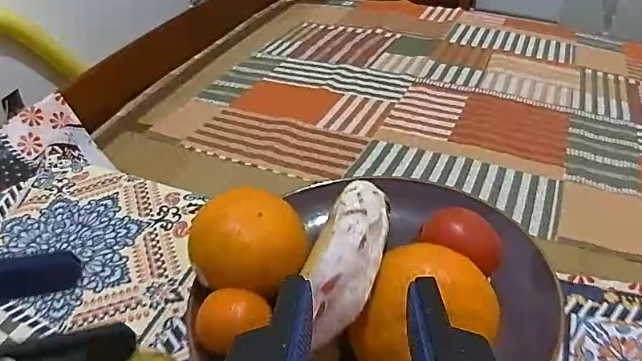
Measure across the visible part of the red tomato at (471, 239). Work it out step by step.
Real size ~ 4.2 cm
Opposite edges: (429, 217), (501, 254)
Apparent size = sqrt((501 - 429)**2 + (254 - 217)**2) = 81 px
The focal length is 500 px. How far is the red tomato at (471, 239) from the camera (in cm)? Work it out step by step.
Depth = focal length * real size / apparent size = 500 * 4.2 / 81 = 25.9 cm
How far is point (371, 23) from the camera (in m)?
1.156
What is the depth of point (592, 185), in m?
0.642
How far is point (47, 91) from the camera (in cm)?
129.5
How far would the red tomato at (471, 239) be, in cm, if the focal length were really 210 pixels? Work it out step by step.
Depth = focal length * real size / apparent size = 210 * 4.2 / 81 = 10.9 cm
